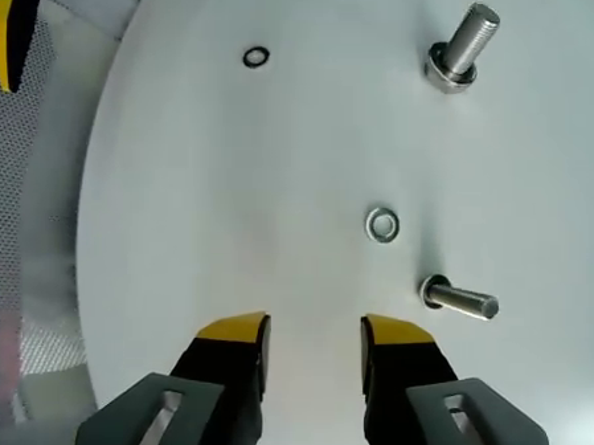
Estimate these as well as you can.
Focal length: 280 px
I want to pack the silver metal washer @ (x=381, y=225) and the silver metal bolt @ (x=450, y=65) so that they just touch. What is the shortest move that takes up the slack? 8 cm.
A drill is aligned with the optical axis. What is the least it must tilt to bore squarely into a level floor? 7°.
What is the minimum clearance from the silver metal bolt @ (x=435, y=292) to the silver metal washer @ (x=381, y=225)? 3 cm.
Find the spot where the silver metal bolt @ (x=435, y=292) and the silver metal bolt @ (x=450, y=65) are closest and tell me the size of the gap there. 11 cm.
